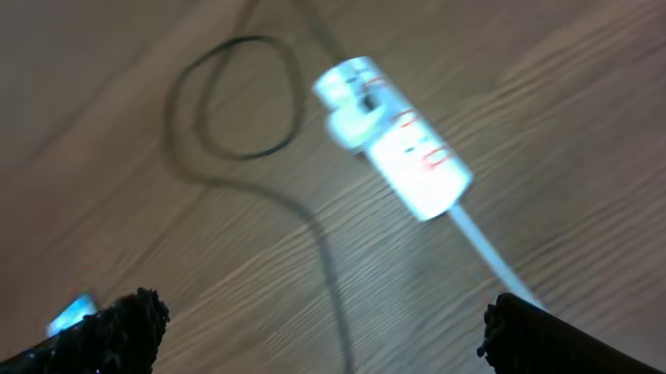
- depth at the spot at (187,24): 50.2 centimeters
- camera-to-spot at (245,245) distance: 42.2 centimeters
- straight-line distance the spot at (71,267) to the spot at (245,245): 29.3 centimeters
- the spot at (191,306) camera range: 43.1 centimeters
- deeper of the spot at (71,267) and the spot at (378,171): the spot at (71,267)
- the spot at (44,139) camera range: 55.3 centimeters
